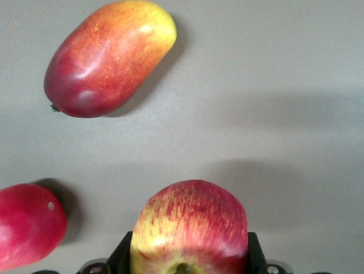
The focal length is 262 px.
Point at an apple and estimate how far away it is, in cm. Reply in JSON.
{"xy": [189, 239], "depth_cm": 12.0}
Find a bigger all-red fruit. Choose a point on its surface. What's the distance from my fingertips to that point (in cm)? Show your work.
Where the fingertips would meet: pixel (191, 253), depth ≈ 16.4 cm
Bigger all-red fruit: pixel (20, 225), depth ≈ 21.3 cm
Forward = object depth − fingertip depth = 21.3 − 16.4 = 4.9 cm
Right of the fingertips ≈ -14.4 cm
Down from the fingertips ≈ -0.3 cm
Total distance = √(forward² + right² + down²) = √(4.9² + (-14.4)² + (-0.3)²) = 15.2 cm
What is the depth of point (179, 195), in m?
0.13
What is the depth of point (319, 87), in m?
0.23
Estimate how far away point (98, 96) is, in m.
0.20
